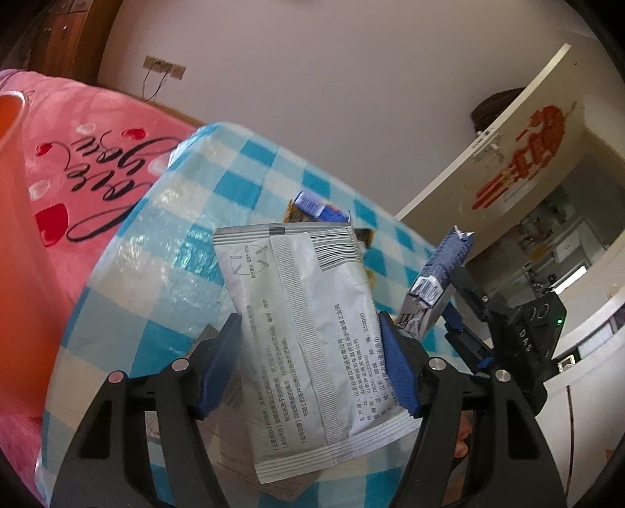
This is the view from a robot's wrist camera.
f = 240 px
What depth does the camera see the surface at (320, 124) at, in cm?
123.0 centimetres
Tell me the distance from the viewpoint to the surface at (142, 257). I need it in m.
0.172 metres
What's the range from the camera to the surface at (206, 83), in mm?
1042 millimetres
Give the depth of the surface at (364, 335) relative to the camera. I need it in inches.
4.2 inches
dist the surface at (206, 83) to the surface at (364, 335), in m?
1.534 metres
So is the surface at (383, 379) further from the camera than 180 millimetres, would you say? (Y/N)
N
